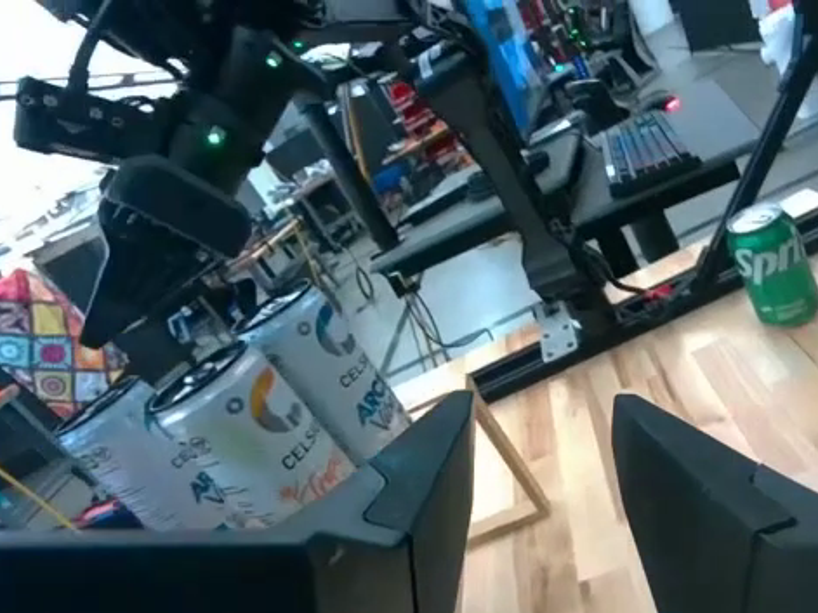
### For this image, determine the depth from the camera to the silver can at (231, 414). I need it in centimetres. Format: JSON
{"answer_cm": 26.3}

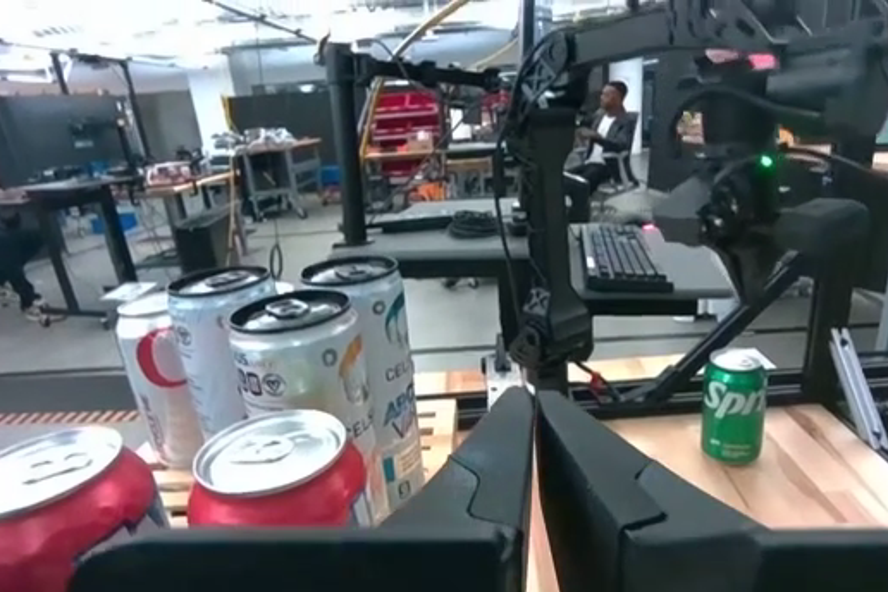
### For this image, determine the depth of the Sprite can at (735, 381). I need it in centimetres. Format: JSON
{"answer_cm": 59.2}

